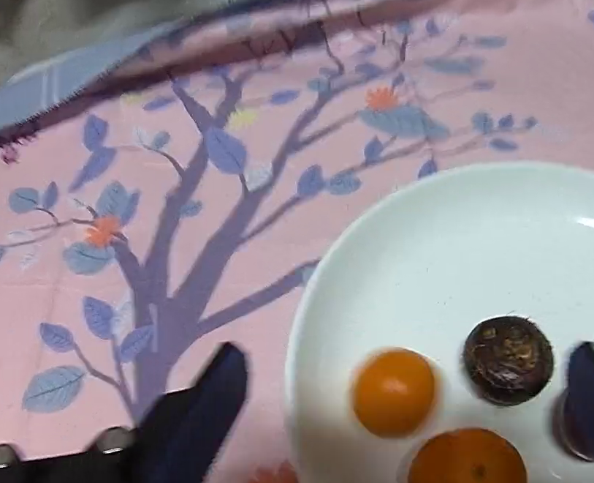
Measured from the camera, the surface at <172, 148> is 33.4 cm away.
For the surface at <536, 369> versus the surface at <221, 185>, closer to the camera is the surface at <536, 369>.
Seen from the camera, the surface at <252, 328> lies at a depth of 23.0 cm.
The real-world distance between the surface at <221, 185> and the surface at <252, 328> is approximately 11.3 cm.
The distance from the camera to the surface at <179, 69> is 39.5 cm.
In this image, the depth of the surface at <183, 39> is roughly 38.0 cm.
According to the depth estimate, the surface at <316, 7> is 39.7 cm from the camera.
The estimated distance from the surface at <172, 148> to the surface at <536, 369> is 28.8 cm.
